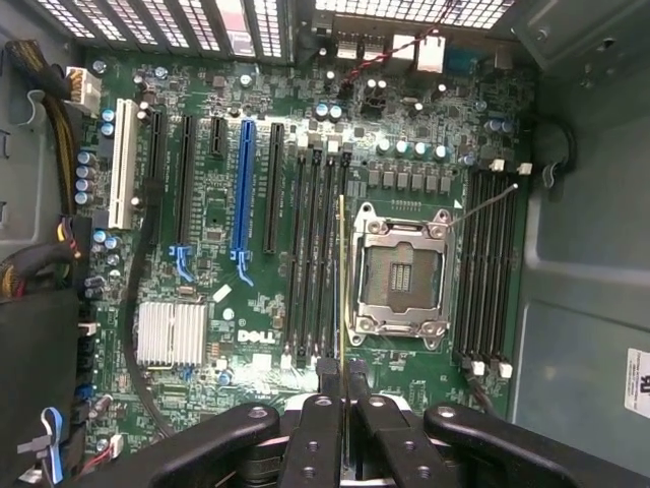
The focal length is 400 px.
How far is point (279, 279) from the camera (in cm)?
28.6
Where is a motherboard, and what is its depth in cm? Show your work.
Location: (315, 238)
Edges: (93, 251), (522, 248)
Size in the image = sqrt((522 - 93)^2 + (251 - 248)^2) = 429 px
True size ≈ 30.4 cm
Depth = focal length * true size / size in the image = 400 * 30.4 / 429 = 28.3 cm
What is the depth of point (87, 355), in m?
0.28
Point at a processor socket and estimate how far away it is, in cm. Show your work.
Location: (402, 258)
Edges: (397, 336), (404, 219)
Size in the image = sqrt((404 - 397)^2 + (336 - 219)^2) = 117 px
True size ≈ 8.4 cm
Depth = focal length * true size / size in the image = 400 * 8.4 / 117 = 28.7 cm
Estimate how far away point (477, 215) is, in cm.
29.2
